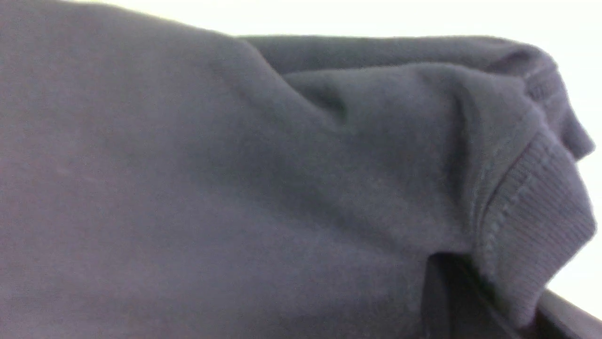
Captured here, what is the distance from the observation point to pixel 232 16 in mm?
170

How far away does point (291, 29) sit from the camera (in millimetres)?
171

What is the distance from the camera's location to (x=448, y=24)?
0.569 feet

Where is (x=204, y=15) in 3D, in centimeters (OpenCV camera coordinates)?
(-4.1, -6.4, 16.9)

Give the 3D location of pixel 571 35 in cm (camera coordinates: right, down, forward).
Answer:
(10.8, -5.8, 17.6)

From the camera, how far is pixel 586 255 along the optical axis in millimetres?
204

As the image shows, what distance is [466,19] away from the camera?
17.3 cm

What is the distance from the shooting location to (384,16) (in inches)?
6.74

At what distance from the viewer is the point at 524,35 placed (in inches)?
6.90

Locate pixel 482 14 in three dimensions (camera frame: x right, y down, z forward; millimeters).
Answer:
(70, -65, 172)

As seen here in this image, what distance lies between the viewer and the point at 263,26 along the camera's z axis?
6.73 inches

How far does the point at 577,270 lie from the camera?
0.207 metres
